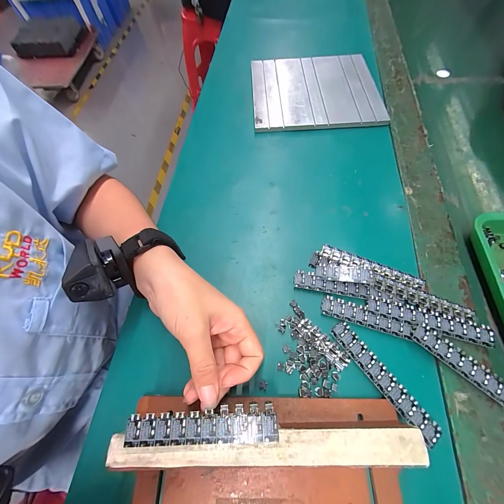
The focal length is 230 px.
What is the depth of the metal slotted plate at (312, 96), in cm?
38.1
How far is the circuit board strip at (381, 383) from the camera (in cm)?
20.6
